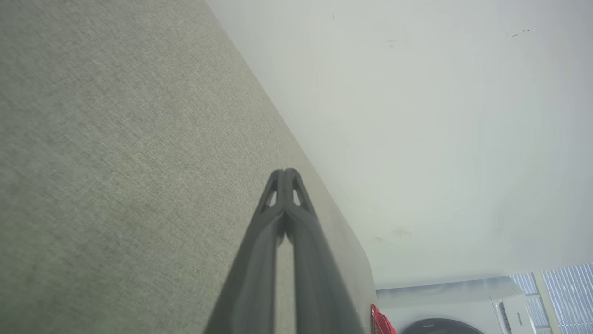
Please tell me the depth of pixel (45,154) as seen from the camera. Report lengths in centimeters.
11.9 centimeters
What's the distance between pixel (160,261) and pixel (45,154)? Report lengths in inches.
3.7 inches
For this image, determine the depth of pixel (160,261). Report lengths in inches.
6.2 inches
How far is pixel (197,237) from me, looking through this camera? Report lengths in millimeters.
187 millimeters
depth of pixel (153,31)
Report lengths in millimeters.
216 millimeters
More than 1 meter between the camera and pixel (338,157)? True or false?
false
